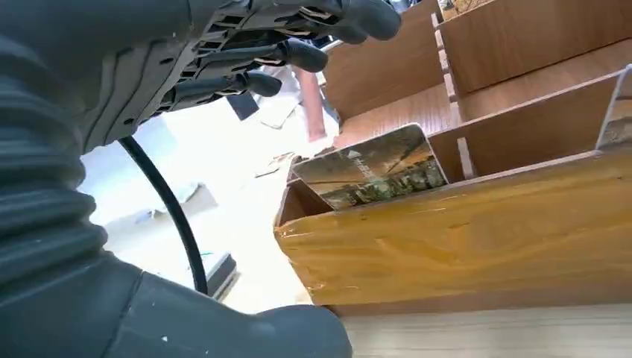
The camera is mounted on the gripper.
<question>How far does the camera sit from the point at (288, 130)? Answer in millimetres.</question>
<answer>753 mm</answer>
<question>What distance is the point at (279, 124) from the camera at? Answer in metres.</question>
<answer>0.759 m</answer>
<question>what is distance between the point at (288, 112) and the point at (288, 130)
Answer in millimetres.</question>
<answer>51 mm</answer>
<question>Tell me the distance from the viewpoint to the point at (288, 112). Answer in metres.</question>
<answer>0.773 m</answer>
